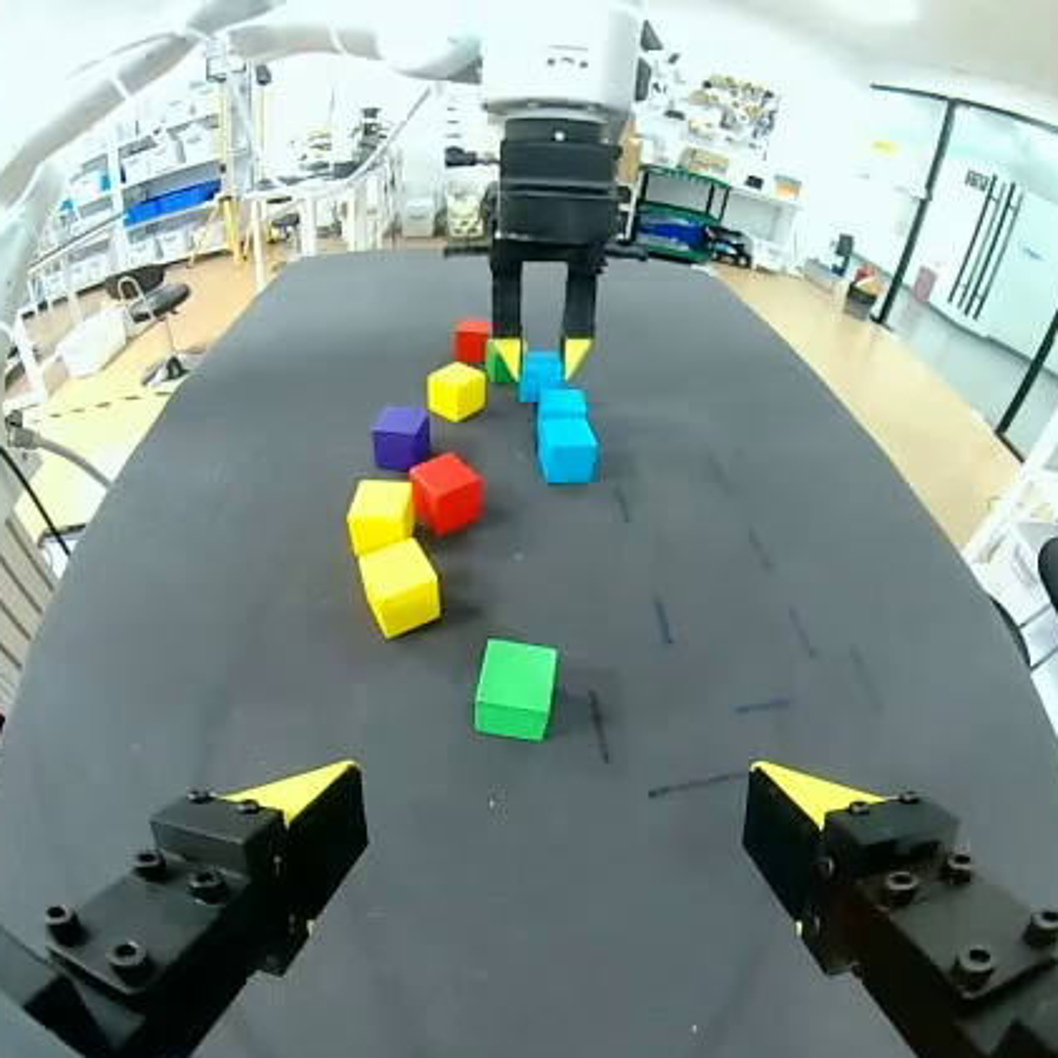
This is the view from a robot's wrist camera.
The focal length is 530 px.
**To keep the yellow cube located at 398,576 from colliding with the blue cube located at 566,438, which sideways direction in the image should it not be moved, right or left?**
right

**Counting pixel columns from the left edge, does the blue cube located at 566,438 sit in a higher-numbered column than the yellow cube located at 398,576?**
yes

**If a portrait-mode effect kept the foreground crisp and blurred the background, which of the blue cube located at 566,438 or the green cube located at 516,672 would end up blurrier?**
the blue cube

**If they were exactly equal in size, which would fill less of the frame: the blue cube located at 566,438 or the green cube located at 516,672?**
the blue cube

